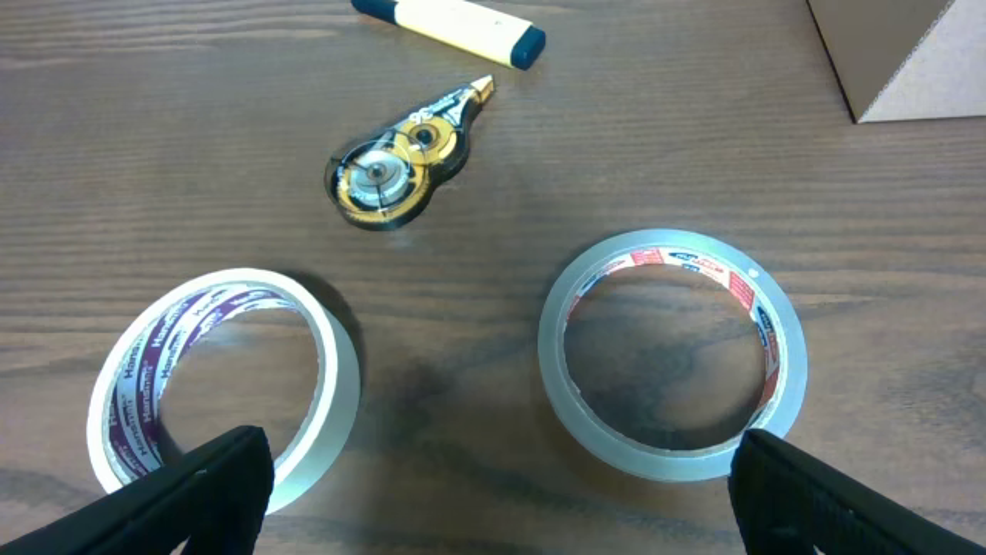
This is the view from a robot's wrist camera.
How far past the fingertips, in the pointing direction, is the white tape roll at column 224, row 293? A rough figure will do. Say it as you would aloud.
ten centimetres

left/right distance from the fingertips to the white tape roll at column 224, row 293
A rough figure will do. Say it as you would aloud.
left eleven centimetres

